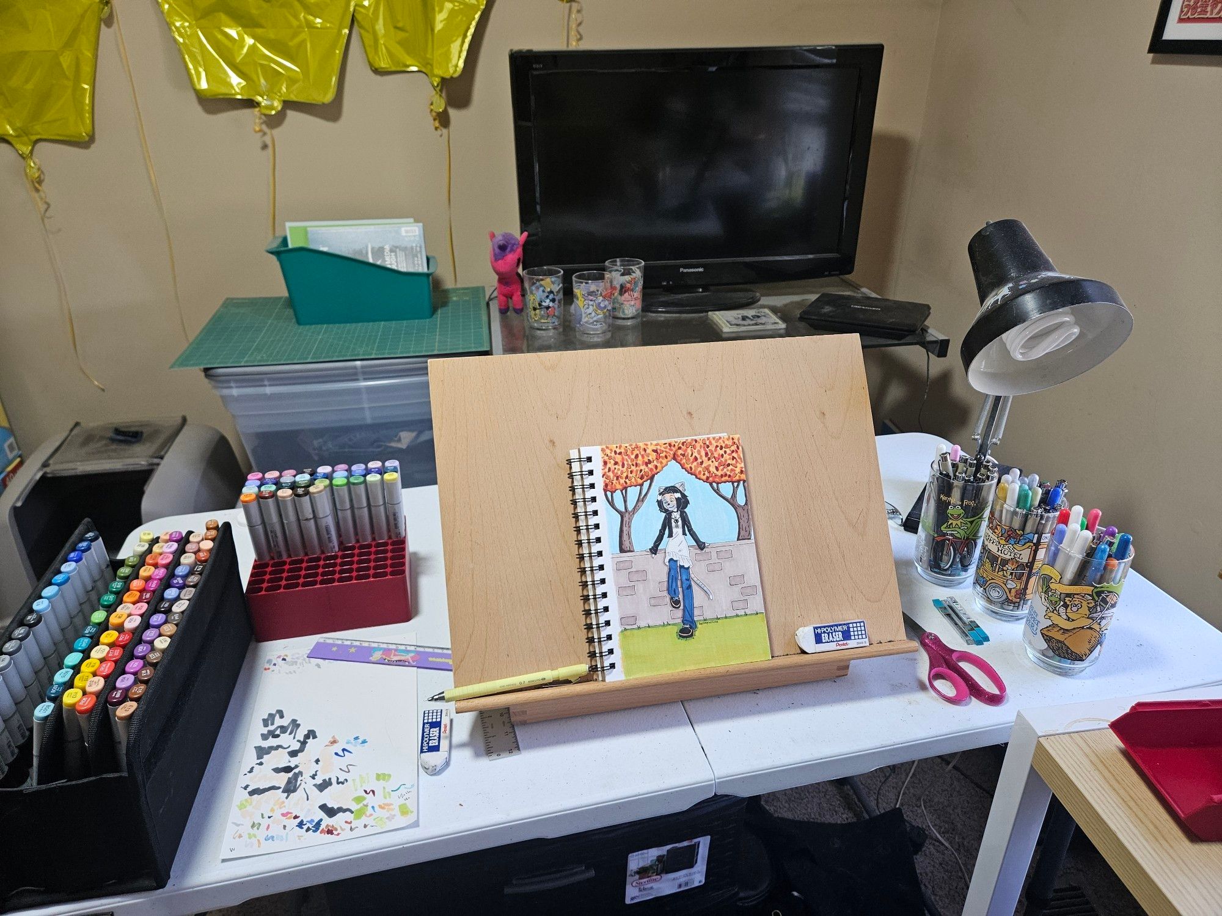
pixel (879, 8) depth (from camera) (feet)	6.4
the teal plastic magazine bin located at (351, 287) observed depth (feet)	5.8
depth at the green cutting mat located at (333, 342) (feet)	5.7
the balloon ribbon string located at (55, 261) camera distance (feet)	6.2
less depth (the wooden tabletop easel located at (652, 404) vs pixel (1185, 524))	wooden tabletop easel located at (652, 404)
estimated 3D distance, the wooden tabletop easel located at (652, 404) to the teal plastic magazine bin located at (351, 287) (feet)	3.1
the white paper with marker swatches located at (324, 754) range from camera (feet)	3.1
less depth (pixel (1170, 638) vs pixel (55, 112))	pixel (1170, 638)
